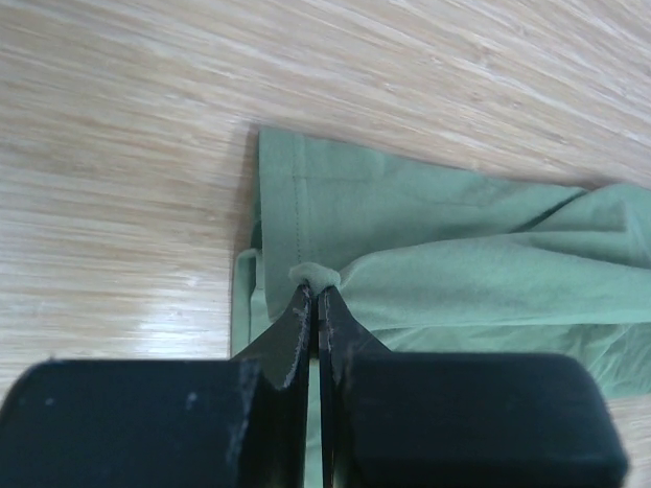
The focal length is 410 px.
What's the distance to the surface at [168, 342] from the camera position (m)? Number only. 0.204
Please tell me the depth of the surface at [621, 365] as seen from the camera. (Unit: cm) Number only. 36.7
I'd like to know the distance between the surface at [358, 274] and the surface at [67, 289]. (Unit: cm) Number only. 14.0
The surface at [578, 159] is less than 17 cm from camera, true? nope
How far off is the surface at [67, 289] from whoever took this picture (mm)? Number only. 181
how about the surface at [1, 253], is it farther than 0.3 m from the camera nope
